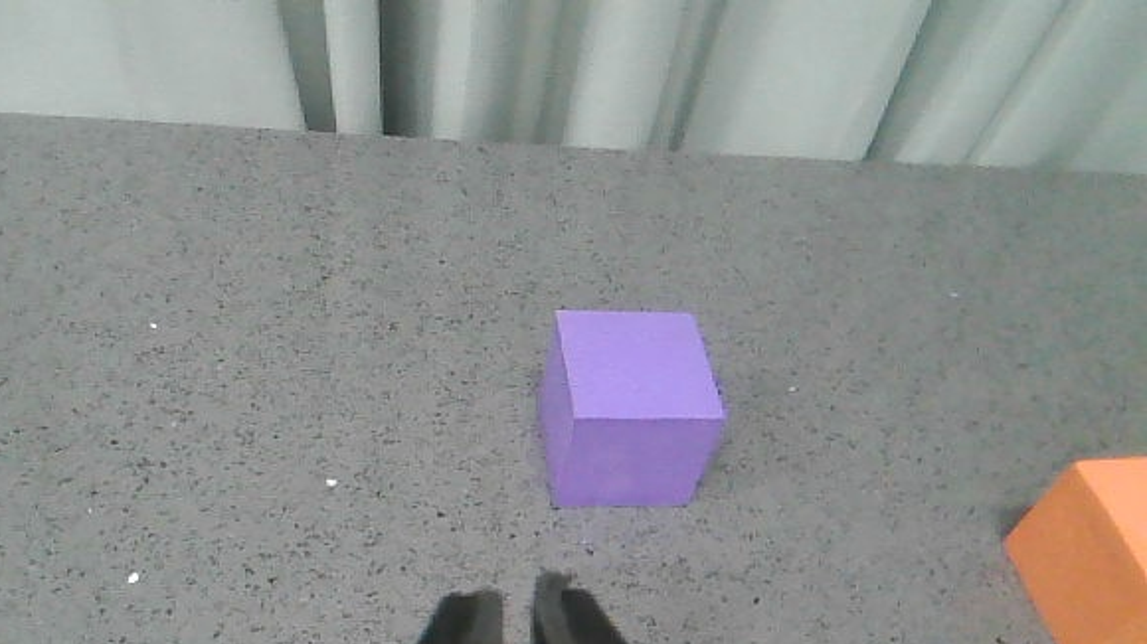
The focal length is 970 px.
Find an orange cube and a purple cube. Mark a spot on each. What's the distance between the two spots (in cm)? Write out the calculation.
Orange cube: at (1078, 548), depth ≈ 38.5 cm
Purple cube: at (629, 400), depth ≈ 38.1 cm
Gap across the image ≈ 18.6 cm
Depth gap = 38.5 − 38.1 = 0.4 cm
Total distance = √(gap across the image² + depth gap²) = √(18.6² + 0.4²) = 18.6 cm
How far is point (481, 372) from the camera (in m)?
0.463
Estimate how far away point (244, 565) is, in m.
0.382
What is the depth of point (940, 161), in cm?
62.8
